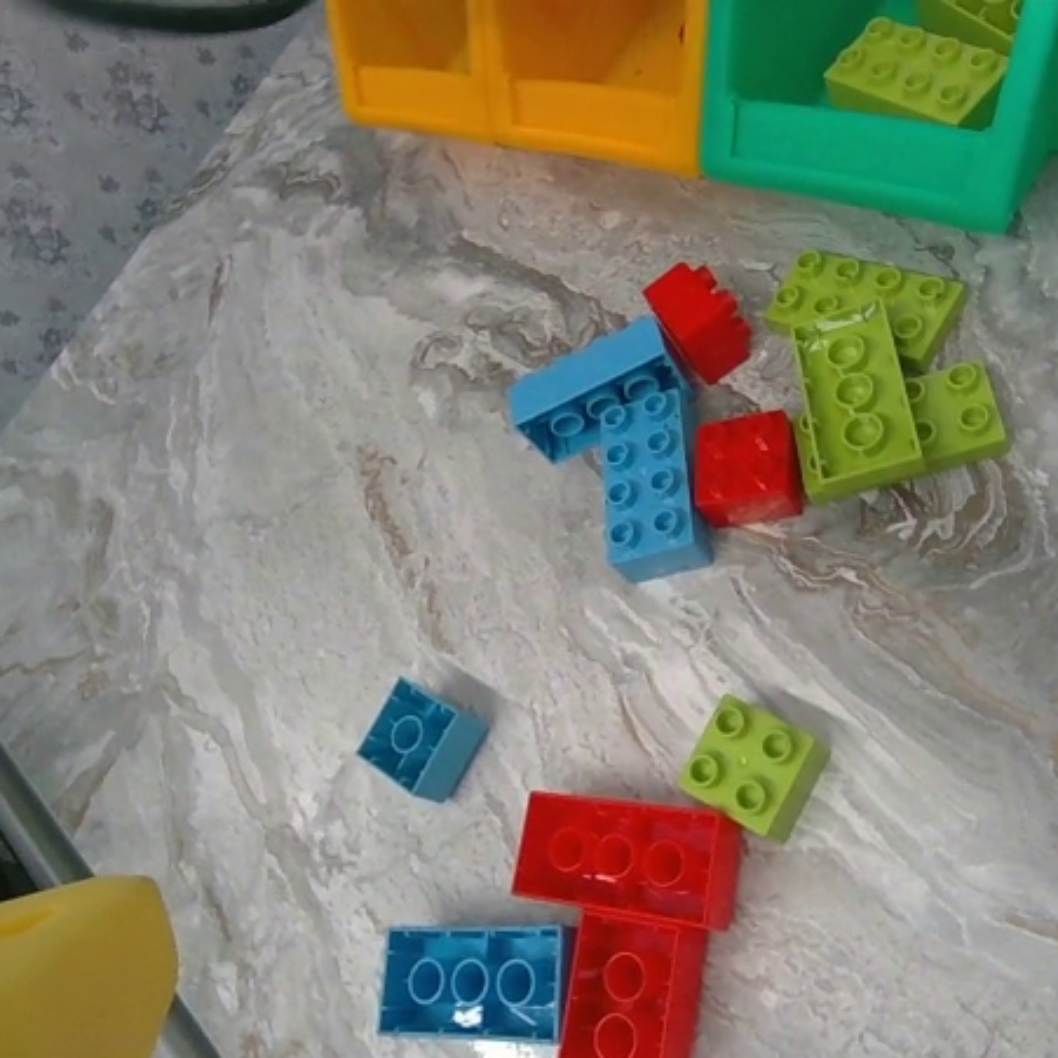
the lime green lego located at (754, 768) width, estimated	34 mm
